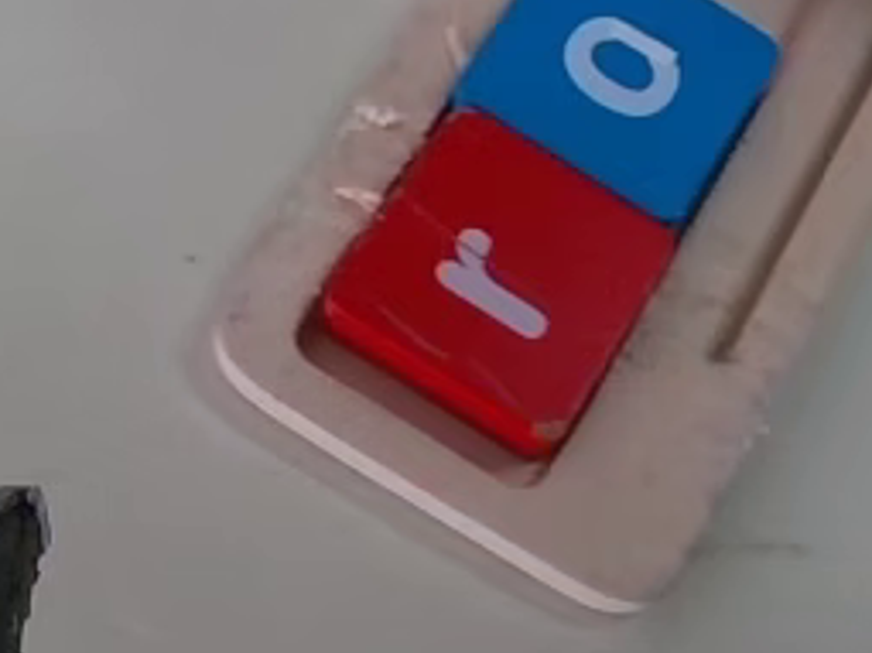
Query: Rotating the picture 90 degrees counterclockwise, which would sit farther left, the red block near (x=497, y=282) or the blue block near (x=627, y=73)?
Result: The blue block
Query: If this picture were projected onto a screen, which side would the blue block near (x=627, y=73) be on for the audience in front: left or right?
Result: Right
